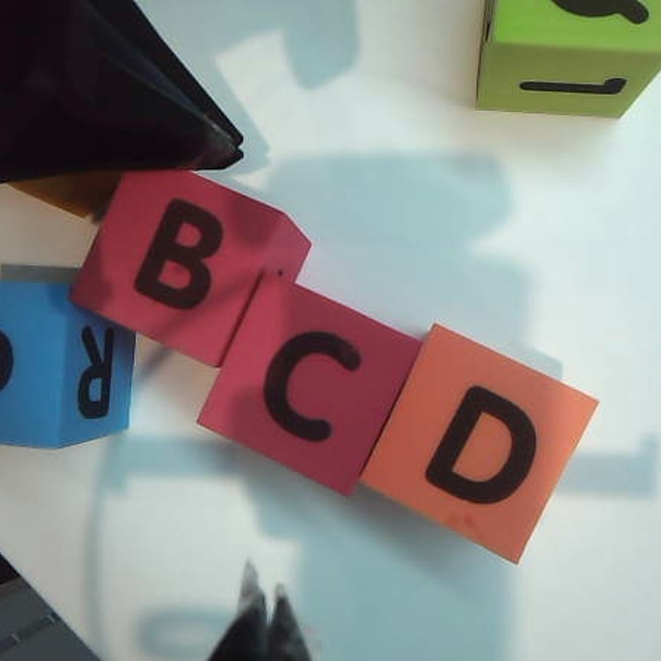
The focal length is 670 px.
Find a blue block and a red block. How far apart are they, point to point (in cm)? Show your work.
Blue block: pixel (28, 369), depth ≈ 20.3 cm
Red block: pixel (182, 251), depth ≈ 19.9 cm
Difference in the image plane ≈ 5.9 cm
Depth difference = 20.3 - 19.9 = 0.4 cm
Distance = sqrt(difference in the image plane^2 + depth difference^2) = sqrt(5.9^2 + 0.4^2) = 5.9 cm
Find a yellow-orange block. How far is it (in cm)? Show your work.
Location: (480, 435)
Edge pixels: (397, 402), (557, 482)
Apparent size = sqrt((557 - 397)^2 + (482 - 402)^2) = 179 px
Real size ≈ 4.9 cm
Depth = focal length * real size / apparent size = 670 * 4.9 / 179 = 18.3 cm
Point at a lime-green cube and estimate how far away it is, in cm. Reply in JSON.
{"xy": [582, 58], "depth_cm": 19.3}
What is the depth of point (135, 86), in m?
0.161
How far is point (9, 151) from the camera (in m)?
0.170
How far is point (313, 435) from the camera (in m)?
0.194
